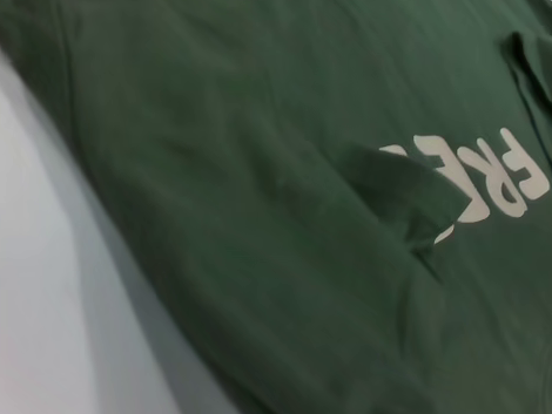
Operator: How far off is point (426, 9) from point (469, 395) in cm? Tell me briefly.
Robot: Taking depth into account, point (469, 395) and point (426, 9) are 27.1 cm apart.
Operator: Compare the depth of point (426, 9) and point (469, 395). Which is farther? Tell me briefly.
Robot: For point (426, 9) versus point (469, 395), the deeper object is point (426, 9).
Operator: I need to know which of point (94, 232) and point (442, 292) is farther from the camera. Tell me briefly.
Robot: Given point (94, 232) and point (442, 292), the farther one from the lens is point (442, 292).
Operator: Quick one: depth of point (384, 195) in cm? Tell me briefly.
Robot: The distance from the camera to point (384, 195) is 33.2 cm.
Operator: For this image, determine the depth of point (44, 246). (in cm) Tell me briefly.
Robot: The camera sees point (44, 246) at a depth of 22.5 cm.
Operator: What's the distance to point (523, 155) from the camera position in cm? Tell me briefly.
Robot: The range from the camera to point (523, 155) is 43.8 cm.
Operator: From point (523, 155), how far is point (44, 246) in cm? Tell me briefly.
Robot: Taking depth into account, point (523, 155) and point (44, 246) are 31.2 cm apart.
